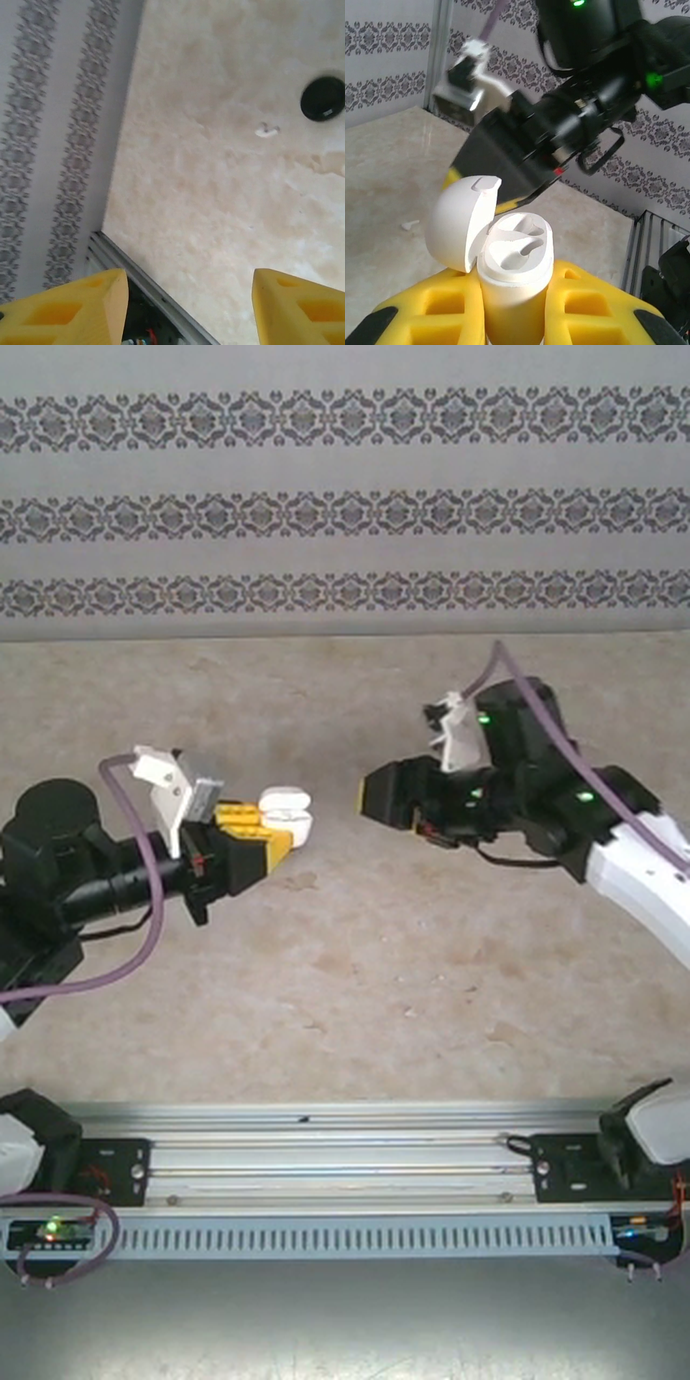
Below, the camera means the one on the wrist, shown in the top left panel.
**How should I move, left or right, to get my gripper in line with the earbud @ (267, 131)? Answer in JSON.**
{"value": "right"}

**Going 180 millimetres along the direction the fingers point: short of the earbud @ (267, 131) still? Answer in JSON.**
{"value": true}

